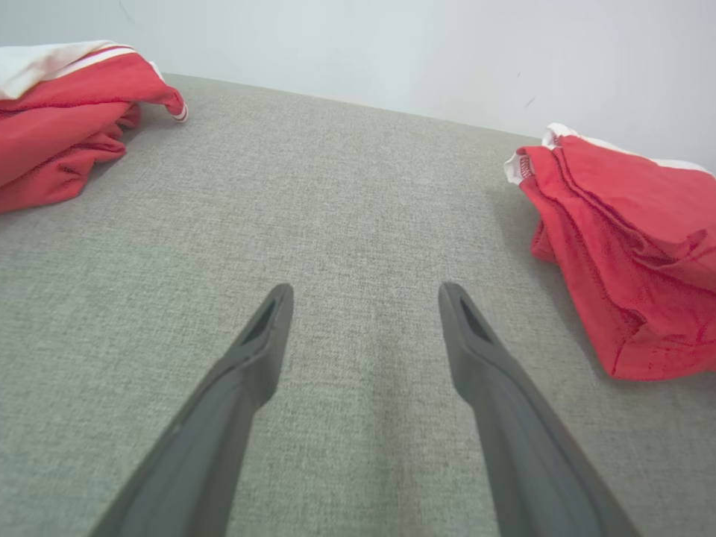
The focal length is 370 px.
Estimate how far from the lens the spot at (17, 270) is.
15.7 centimetres

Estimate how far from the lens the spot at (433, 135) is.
33.3 centimetres

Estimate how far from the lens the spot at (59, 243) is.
17.0 centimetres

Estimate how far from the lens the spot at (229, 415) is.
6.9 centimetres

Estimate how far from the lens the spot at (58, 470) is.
11.0 centimetres

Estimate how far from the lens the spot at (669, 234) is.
14.9 centimetres

